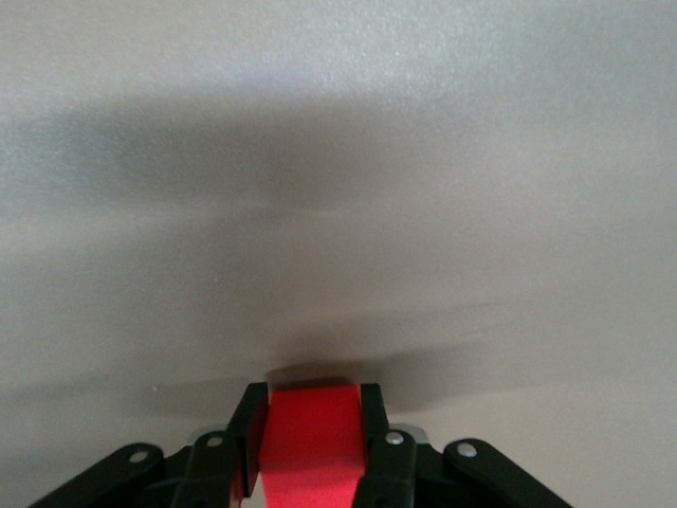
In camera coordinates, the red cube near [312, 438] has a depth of 13.6 centimeters.
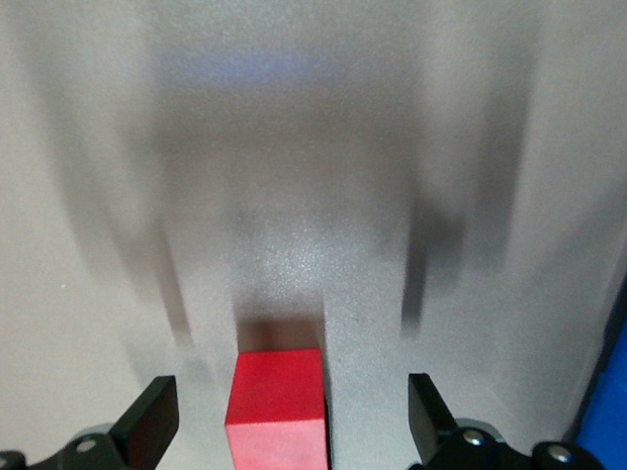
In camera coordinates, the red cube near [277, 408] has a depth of 13.5 centimeters.
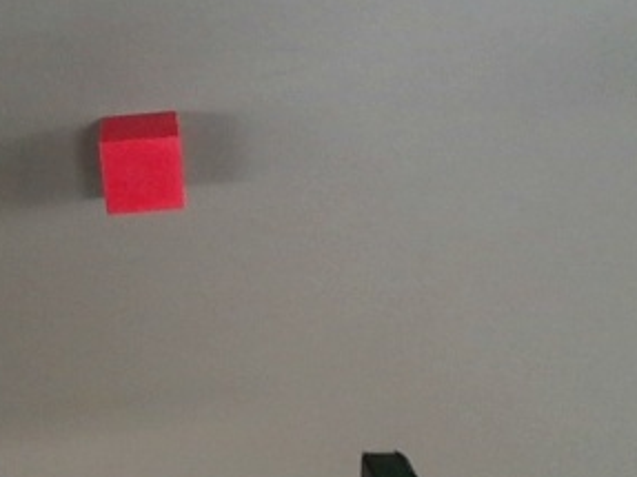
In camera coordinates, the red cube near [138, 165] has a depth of 36.4 centimeters.
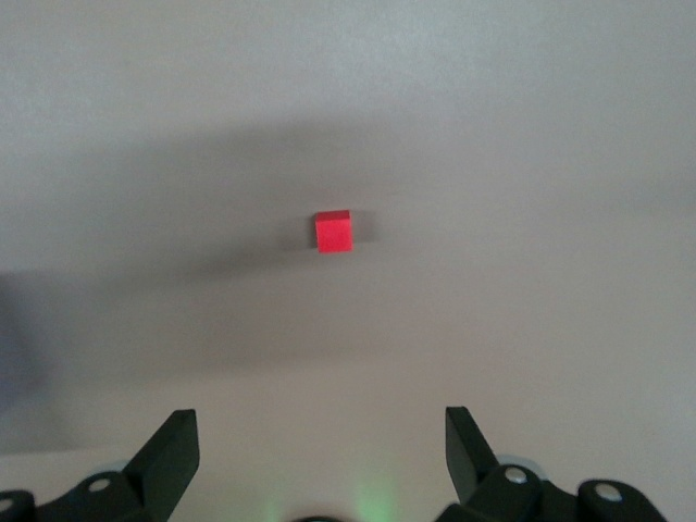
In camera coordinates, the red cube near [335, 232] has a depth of 42.7 centimeters.
